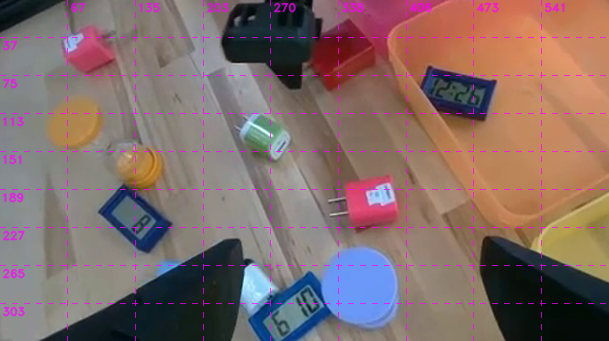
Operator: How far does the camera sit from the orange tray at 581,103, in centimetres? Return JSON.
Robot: {"estimate_cm": 34.6}
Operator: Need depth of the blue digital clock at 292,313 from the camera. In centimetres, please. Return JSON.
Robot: {"estimate_cm": 32.4}
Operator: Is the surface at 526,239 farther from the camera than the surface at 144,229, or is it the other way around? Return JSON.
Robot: {"estimate": "surface at 144,229"}
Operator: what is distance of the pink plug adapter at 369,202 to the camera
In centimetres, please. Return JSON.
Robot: {"estimate_cm": 32.2}
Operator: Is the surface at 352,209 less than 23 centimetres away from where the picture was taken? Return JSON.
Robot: {"estimate": false}
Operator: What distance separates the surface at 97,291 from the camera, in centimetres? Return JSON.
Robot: {"estimate_cm": 38.3}
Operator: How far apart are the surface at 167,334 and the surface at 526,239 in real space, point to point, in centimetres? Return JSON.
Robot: {"estimate_cm": 31.9}
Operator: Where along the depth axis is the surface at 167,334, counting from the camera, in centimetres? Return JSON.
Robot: {"estimate_cm": 6.6}
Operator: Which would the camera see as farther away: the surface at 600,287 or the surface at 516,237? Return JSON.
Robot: {"estimate": "surface at 516,237"}
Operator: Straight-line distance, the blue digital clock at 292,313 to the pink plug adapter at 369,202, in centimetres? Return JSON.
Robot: {"estimate_cm": 10.6}
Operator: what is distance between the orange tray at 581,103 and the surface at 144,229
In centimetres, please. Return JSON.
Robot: {"estimate_cm": 40.2}
